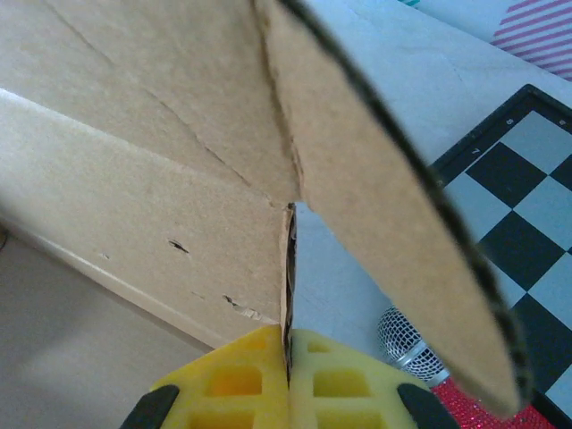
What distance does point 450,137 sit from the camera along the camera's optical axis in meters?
0.310

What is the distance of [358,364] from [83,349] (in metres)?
0.264

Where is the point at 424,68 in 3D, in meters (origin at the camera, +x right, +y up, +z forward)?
(0.141, 0.146, 0.344)

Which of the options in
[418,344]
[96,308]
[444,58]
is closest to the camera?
[418,344]

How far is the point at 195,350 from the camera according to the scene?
25.6cm

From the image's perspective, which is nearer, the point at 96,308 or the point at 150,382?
the point at 150,382

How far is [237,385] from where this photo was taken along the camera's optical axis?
0.237ft

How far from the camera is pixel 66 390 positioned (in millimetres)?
253

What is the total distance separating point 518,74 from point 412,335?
28.4 cm

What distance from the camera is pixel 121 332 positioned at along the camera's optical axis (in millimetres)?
266

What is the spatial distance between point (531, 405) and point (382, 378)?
7.47 inches

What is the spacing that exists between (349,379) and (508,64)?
0.380 m

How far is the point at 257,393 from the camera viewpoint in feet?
0.229

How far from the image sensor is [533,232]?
0.228m

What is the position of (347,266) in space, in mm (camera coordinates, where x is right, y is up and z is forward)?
(51, -39, 272)

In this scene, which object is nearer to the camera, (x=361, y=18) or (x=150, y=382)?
(x=150, y=382)

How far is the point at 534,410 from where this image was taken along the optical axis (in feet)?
0.630

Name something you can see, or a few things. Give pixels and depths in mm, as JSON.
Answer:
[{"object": "microphone", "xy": [407, 343], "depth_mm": 203}]
